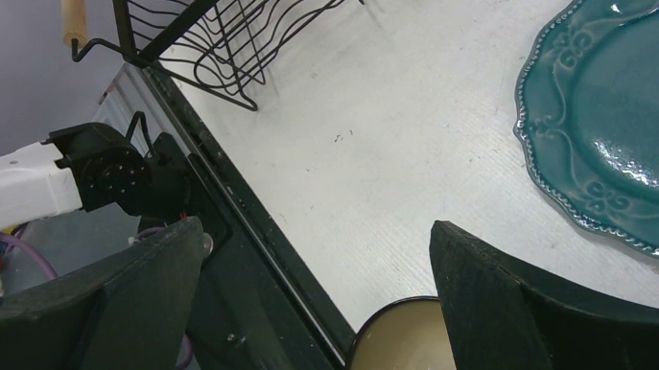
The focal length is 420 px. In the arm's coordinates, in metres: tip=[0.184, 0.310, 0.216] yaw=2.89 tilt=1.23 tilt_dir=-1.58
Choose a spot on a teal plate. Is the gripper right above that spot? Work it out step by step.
Teal plate: pixel (624, 128)
Where the gripper would land: (470, 265)
Error right in the picture ≈ 0.113 m
Error up in the picture ≈ 0.085 m
Picture right, in the arm's axes = (cos(yaw), sin(yaw)) = (cos(2.89), sin(2.89)) = (-0.969, 0.249)
Picture up, in the arm's axes = (-sin(yaw), cos(yaw)) = (-0.249, -0.969)
Move = error right × picture right + error up × picture up = 0.113 × (-0.969, 0.249) + 0.085 × (-0.249, -0.969) = (-0.131, -0.054) m
Goal = tip + move = (0.184, 0.310) + (-0.131, -0.054) = (0.053, 0.256) m
Distance to move = √((-0.131)² + (-0.054)²) = 0.142 m
Lined up (within 0.02 m)? 0.142 ≥ 0.02, so no
